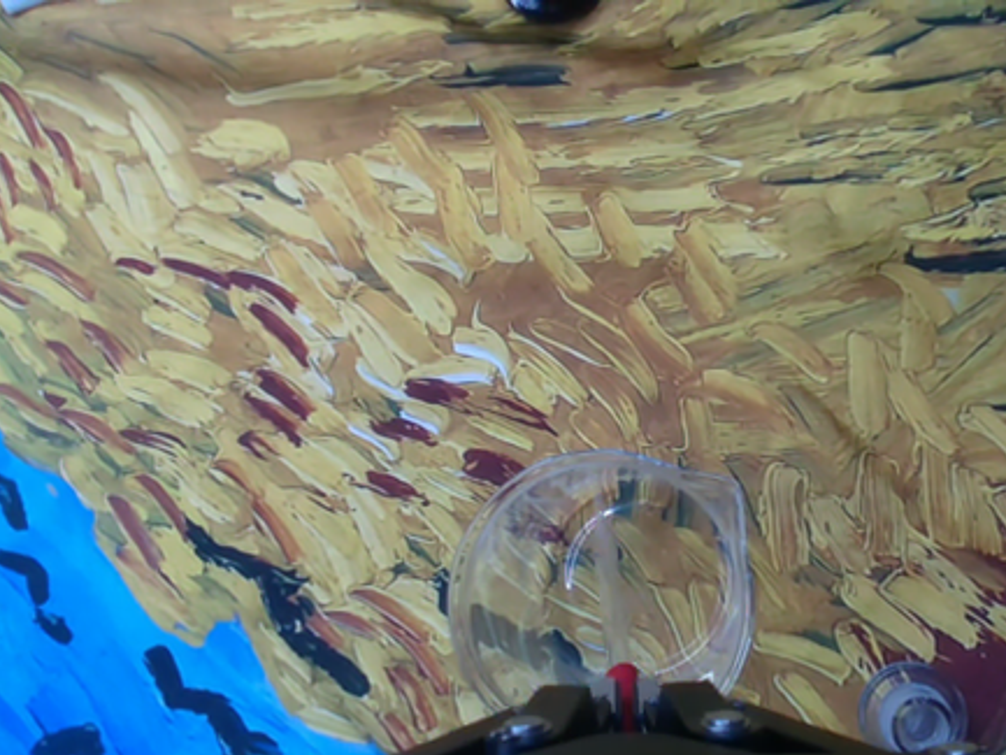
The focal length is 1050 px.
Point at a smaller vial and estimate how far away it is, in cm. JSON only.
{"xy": [911, 707], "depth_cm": 37.7}
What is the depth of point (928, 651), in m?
0.384
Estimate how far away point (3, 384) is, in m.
0.431
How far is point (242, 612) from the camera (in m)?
0.411
